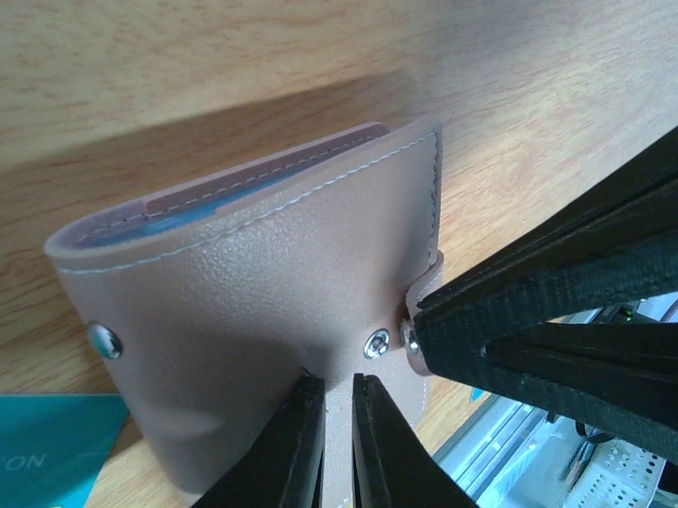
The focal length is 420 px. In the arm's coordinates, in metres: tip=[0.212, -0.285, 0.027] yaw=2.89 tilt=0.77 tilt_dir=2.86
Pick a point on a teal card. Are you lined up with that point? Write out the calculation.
Teal card: pixel (57, 438)
Spot straight below the gripper: (328, 389)
Error right in the image ≈ -0.050 m
Error up in the image ≈ 0.011 m, after correcting for the viewing angle (in raw pixels, the point is below the landing spot)
Image right, in the arm's axes = (cos(yaw), sin(yaw)) = (cos(2.89), sin(2.89)) = (-0.969, 0.249)
Image up, in the arm's axes = (-sin(yaw), cos(yaw)) = (-0.249, -0.969)
Move = error right × image right + error up × image up = -0.050 × (-0.969, 0.249) + 0.011 × (-0.249, -0.969) = (0.046, -0.023) m
New position = tip + move = (0.212, -0.285) + (0.046, -0.023) = (0.258, -0.308) m
Distance to move = √(0.046² + (-0.023)²) = 0.051 m
Lined up (within 0.02 m)? 0.051 ≥ 0.02, so no
